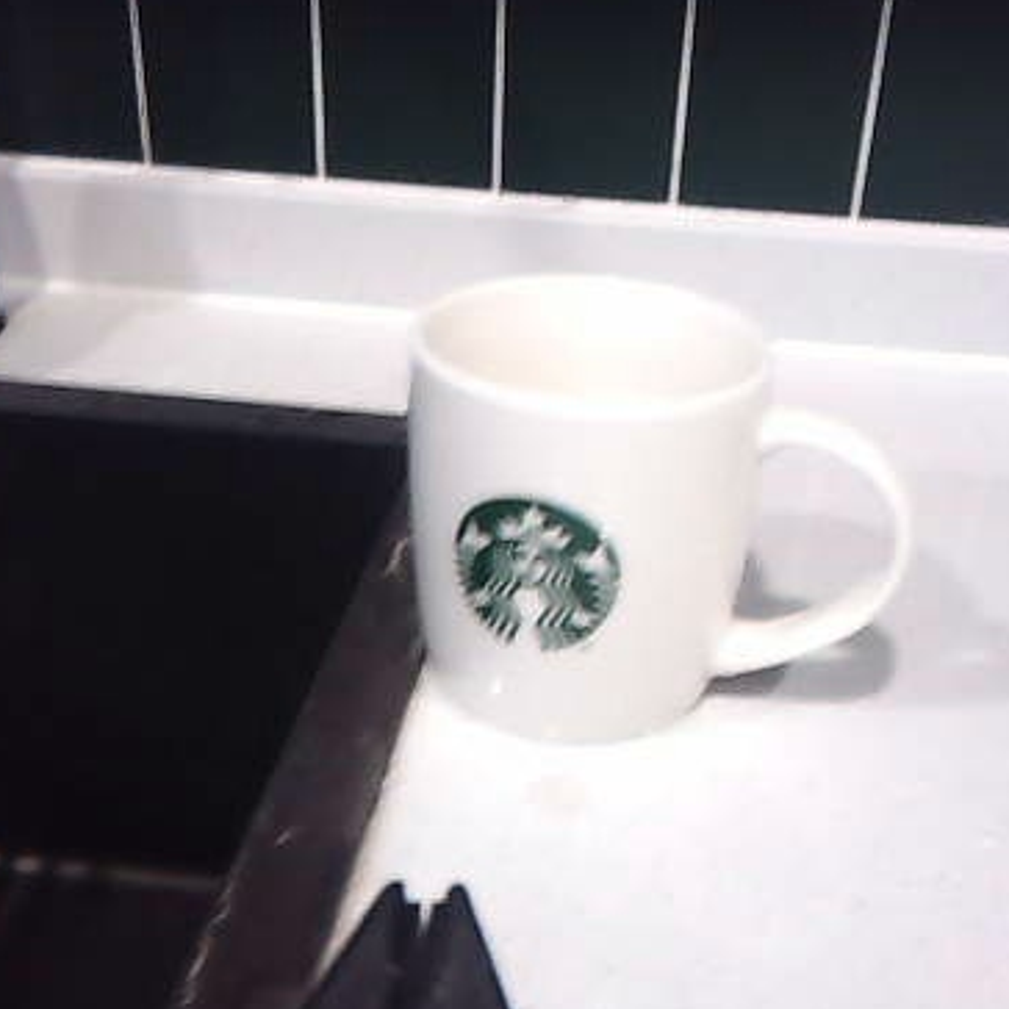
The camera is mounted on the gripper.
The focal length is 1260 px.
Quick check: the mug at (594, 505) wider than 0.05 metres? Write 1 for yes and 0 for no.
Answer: 1
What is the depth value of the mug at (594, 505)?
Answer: 10.7 inches
